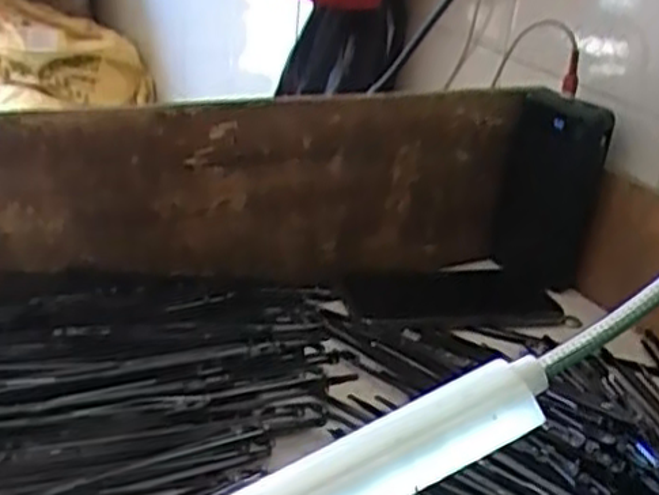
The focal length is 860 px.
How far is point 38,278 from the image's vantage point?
1.854 ft

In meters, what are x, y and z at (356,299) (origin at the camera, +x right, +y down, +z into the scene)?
(0.022, 0.042, 0.694)

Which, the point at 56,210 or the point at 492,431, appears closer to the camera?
the point at 492,431

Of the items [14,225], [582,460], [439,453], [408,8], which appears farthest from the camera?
[408,8]

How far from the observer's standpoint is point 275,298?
63.0cm

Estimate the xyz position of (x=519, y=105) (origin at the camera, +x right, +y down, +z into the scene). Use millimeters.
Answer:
(154, -115, 695)

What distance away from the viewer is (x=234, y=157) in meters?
0.607

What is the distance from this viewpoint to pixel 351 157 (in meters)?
0.641

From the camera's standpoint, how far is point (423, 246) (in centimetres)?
72.6

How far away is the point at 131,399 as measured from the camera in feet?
1.634

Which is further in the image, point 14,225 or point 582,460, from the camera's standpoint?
point 14,225

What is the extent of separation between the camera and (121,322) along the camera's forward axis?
1.808 ft

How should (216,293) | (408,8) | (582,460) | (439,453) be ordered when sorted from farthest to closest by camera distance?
(408,8) → (216,293) → (582,460) → (439,453)

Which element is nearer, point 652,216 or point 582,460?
point 582,460

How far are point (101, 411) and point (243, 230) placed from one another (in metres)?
0.194

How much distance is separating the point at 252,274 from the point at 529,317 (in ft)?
0.710

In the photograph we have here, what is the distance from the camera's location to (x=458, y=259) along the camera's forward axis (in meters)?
0.747

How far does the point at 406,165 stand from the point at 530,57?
15.2cm

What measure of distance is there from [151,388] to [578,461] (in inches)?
9.71

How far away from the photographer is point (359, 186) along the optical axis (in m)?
0.659

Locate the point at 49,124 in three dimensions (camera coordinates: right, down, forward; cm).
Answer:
(-17.0, -7.5, 53.0)

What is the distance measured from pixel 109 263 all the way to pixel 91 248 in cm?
1.9

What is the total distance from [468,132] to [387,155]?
0.254ft
